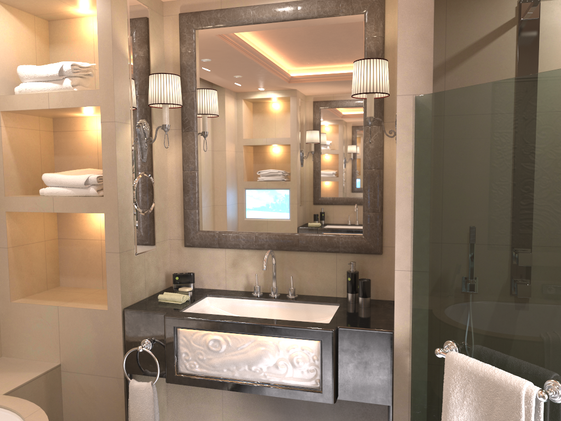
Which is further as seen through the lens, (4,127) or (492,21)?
(4,127)

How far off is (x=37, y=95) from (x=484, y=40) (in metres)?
2.22

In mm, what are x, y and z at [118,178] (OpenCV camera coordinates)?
(-793, -154, 2379)

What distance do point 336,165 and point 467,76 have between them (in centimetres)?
76

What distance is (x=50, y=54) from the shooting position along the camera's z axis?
285cm

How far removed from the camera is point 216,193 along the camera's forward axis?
2.74 m

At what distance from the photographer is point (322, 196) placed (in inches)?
102

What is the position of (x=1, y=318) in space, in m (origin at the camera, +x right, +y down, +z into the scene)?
(-1.51, 0.58, 2.63)

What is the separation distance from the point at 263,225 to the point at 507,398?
1579 millimetres

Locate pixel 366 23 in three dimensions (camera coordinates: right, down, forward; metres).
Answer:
(0.43, -0.93, 2.43)

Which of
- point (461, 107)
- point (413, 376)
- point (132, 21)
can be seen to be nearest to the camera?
point (132, 21)

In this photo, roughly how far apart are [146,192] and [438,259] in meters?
2.33

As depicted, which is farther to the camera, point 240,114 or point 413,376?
point 413,376

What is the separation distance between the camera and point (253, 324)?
2.18 m

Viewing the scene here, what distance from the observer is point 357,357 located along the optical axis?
2.11 m

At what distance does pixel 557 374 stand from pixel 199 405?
2549mm

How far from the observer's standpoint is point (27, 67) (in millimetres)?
2509

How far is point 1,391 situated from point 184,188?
1321 mm

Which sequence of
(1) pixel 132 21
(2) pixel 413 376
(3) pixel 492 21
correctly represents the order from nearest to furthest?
(3) pixel 492 21
(1) pixel 132 21
(2) pixel 413 376

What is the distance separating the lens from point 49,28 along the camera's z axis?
284 centimetres

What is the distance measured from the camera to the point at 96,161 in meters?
2.82

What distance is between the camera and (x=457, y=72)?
2365 millimetres

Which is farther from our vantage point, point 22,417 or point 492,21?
point 492,21
